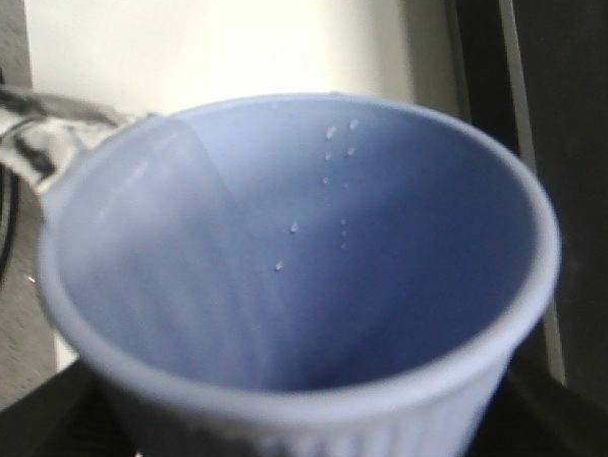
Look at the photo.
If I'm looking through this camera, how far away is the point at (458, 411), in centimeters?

7.2 centimeters

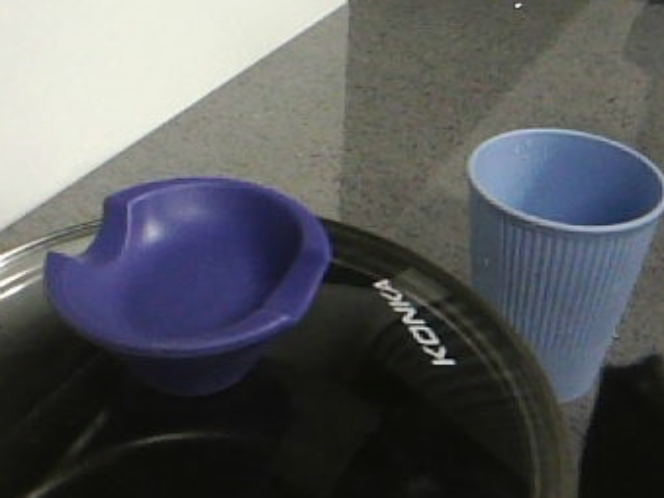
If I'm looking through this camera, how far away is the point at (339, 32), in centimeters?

74.9 centimeters

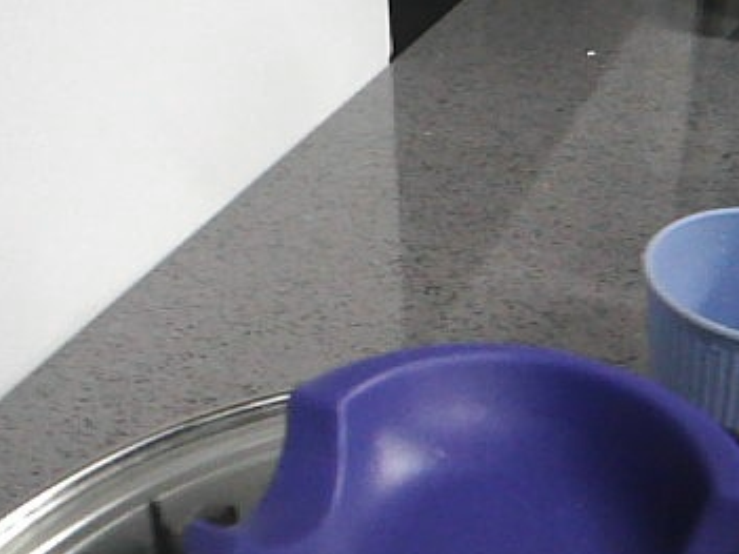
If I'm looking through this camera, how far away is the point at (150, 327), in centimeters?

48.1 centimeters

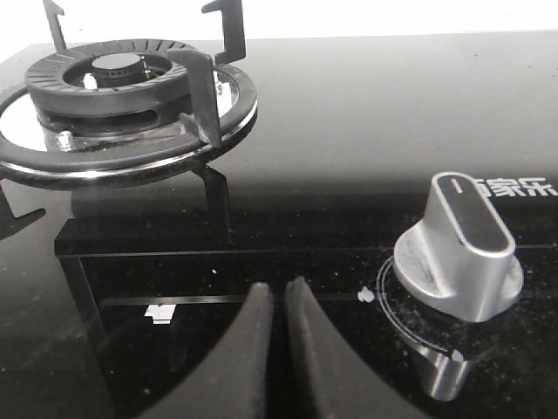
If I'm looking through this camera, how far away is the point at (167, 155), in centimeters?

26.8 centimeters

